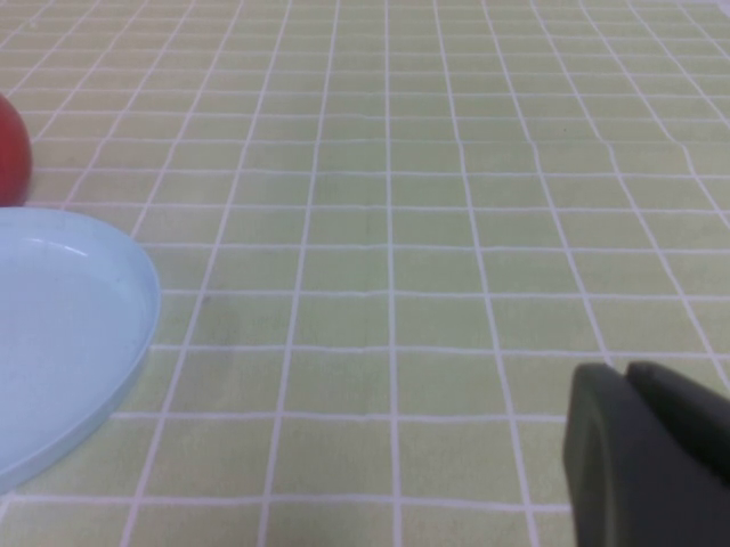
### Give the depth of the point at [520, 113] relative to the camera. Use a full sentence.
In this image, the depth of the point at [520, 113] is roughly 49.1 centimeters.

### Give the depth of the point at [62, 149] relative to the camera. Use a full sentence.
In this image, the depth of the point at [62, 149] is roughly 45.4 centimeters.

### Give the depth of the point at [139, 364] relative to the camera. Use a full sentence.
In this image, the depth of the point at [139, 364] is roughly 29.8 centimeters.

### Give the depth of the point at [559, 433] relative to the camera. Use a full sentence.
In this image, the depth of the point at [559, 433] is roughly 28.4 centimeters.

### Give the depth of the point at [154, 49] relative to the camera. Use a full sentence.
In this image, the depth of the point at [154, 49] is roughly 57.4 centimeters.

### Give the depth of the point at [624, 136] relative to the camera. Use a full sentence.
In this image, the depth of the point at [624, 136] is roughly 46.6 centimeters.

